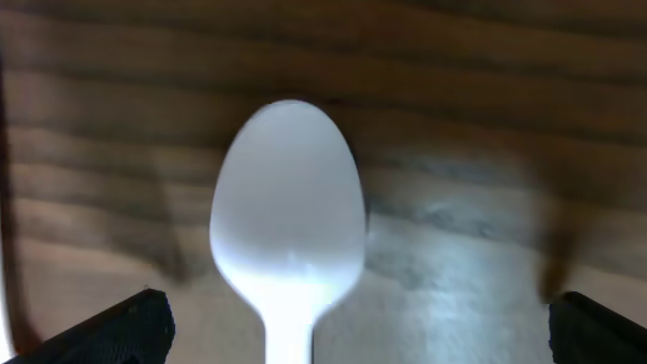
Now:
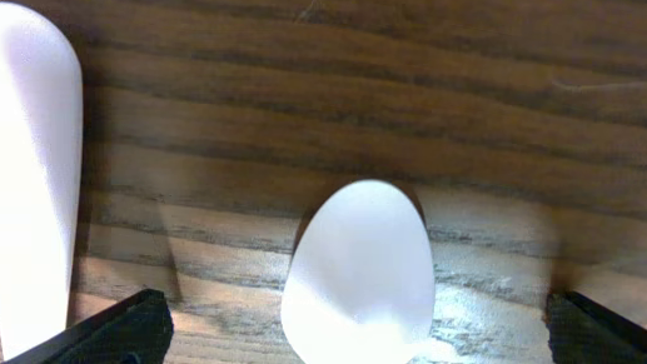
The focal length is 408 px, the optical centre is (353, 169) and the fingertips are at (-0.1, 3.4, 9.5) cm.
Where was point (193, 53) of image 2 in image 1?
out of view
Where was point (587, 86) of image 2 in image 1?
out of view
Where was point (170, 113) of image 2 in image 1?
[78, 37]
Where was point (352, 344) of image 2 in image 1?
[289, 277]
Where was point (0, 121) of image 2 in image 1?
out of view
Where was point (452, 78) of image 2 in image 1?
out of view
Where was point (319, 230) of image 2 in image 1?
[238, 162]
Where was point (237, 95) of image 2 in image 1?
[142, 14]
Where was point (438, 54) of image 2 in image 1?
out of view
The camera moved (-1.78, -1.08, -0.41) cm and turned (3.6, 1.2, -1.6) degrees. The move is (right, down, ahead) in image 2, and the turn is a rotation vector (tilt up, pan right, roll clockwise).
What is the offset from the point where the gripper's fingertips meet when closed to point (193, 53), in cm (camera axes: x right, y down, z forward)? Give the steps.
Match in image 1: out of view, so can't triangulate
Estimated depth ≈ 7.8 cm
Right of the camera = (x − centre x) × depth / focal length = (193 − 353) × 7.8 / 408 = -3.1 cm
Down from the camera = (y − centre y) × depth / focal length = (53 − 169) × 7.8 / 408 = -2.2 cm
Offset = (right, down, depth) − fingertips = (-3.1, -2.2, 7.8) − (-0.1, 3.4, 9.5) = (-3.0, -5.6, -1.7) cm
Between the fingers? no
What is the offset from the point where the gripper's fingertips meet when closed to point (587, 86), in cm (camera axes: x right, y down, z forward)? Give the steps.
Match in image 1: out of view, so can't triangulate
Estimated depth ≈ 7.7 cm
Right of the camera = (x − centre x) × depth / focal length = (587 − 353) × 7.7 / 408 = 4.4 cm
Down from the camera = (y − centre y) × depth / focal length = (86 − 169) × 7.7 / 408 = -1.6 cm
Offset = (right, down, depth) − fingertips = (4.4, -1.6, 7.7) − (-0.1, 3.4, 9.5) = (4.5, -5.0, -1.8) cm
Between the fingers? no
